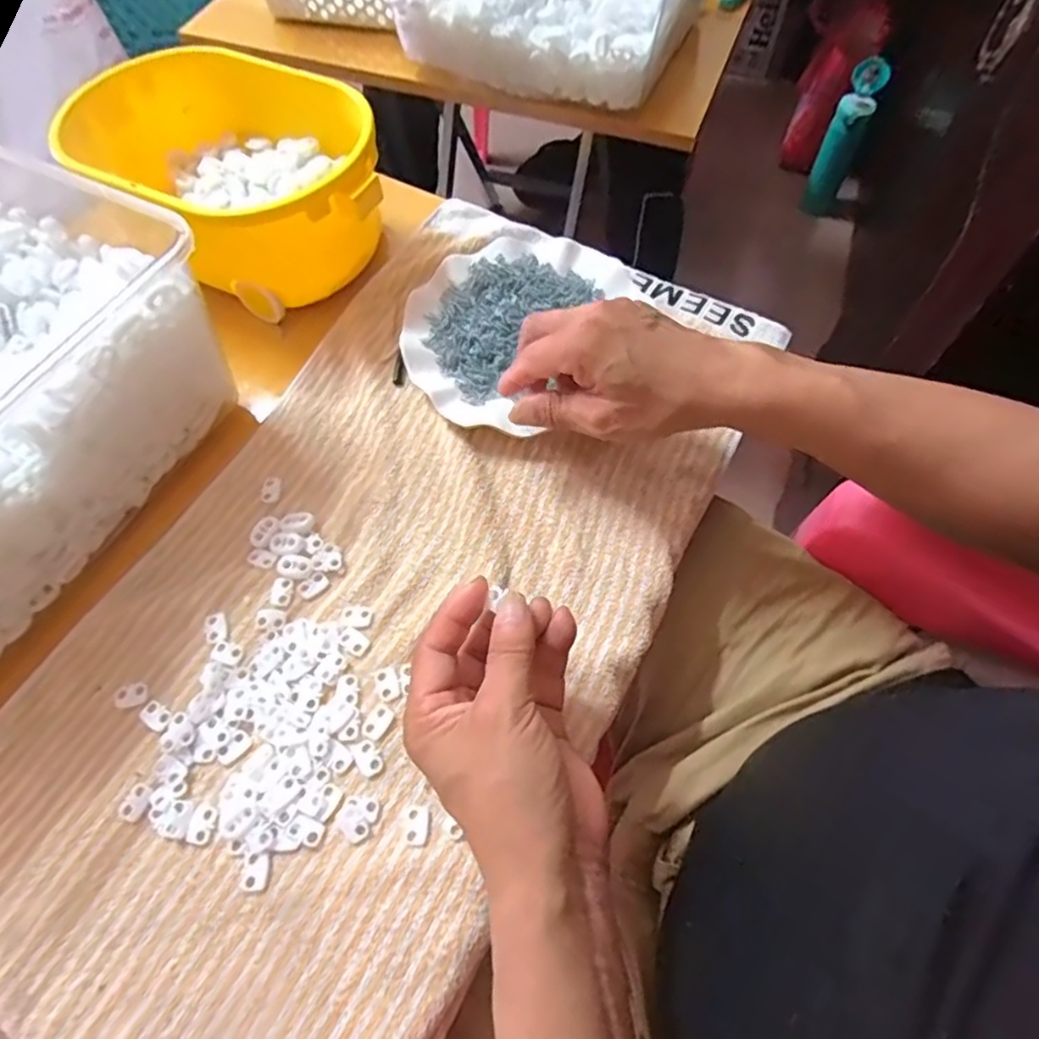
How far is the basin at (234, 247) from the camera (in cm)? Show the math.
Edge pixels: (111, 67), (359, 275)
Actual size: about 25.5 cm
Size in pixels = sqrt((359 - 111)^2 + (275 - 67)^2) = 324 px
Focal length: about 640 px
Distance from the camera = focal length * actual size / size in pixels = 640 * 25.5 / 324 = 50.4 cm
